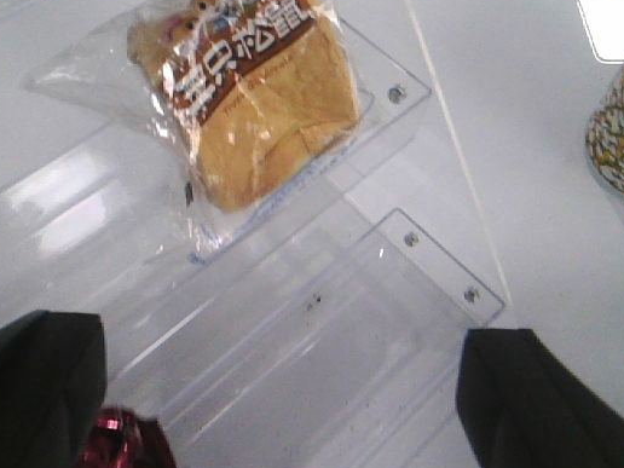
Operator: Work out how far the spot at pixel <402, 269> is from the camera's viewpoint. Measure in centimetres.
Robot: 36.0 centimetres
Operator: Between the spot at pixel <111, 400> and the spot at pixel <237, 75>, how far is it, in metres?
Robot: 0.193 metres
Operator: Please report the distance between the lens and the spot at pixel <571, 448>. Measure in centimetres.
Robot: 7.7 centimetres
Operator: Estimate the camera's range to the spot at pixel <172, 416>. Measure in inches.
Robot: 12.2 inches
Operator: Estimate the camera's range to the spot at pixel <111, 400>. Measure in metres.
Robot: 0.310 metres
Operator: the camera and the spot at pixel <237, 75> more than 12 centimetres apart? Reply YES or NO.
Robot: YES
